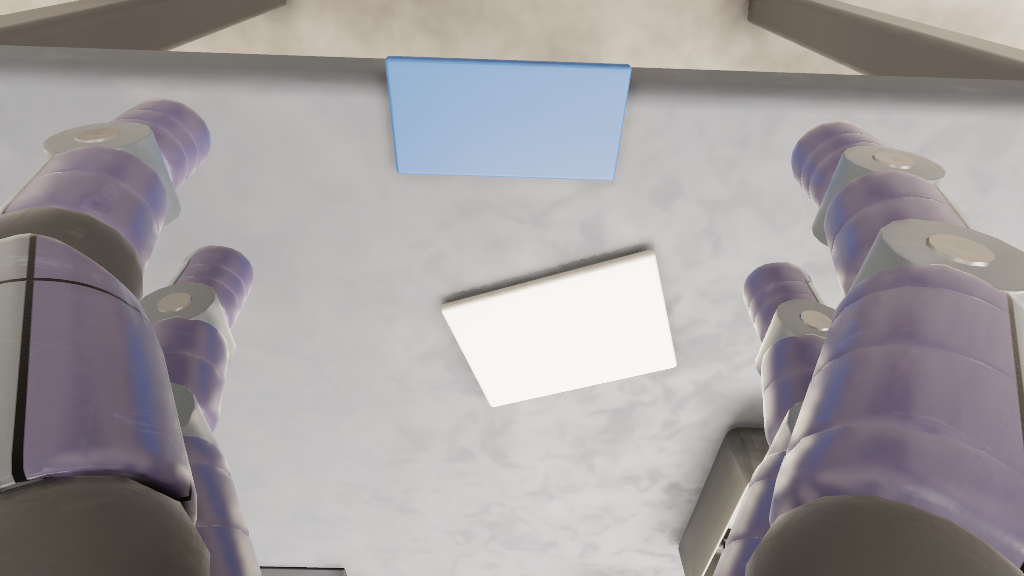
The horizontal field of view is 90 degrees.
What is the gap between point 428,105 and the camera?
261mm

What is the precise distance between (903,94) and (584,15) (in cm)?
80.1

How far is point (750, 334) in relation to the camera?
35.6cm

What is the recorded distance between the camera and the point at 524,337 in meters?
0.35

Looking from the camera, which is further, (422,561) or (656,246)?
(422,561)

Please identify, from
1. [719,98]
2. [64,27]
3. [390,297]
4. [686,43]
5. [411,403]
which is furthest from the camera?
[686,43]

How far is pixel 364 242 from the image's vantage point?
315mm

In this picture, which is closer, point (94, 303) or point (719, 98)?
point (94, 303)

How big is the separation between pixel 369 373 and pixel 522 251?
15.3 centimetres

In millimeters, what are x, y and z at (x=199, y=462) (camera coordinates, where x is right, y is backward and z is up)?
(-60, -99, -33)

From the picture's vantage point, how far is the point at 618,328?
0.34 metres

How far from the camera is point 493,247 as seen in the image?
0.32 metres

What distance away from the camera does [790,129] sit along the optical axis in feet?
0.90

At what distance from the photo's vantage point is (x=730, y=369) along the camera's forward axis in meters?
0.38

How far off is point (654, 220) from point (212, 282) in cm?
23.5

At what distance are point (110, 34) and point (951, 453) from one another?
2.346 feet

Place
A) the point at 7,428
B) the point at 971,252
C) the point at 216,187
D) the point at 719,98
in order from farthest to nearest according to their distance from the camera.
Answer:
the point at 216,187 > the point at 719,98 > the point at 971,252 > the point at 7,428

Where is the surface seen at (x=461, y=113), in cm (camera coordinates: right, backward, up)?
(-2.6, -26.3, 8.9)

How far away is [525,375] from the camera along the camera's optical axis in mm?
369

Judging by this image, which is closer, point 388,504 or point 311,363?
point 311,363

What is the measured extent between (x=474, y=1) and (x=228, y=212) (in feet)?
2.64

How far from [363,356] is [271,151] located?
0.505ft

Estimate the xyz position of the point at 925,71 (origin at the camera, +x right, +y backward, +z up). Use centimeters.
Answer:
(42.8, -53.6, 22.4)
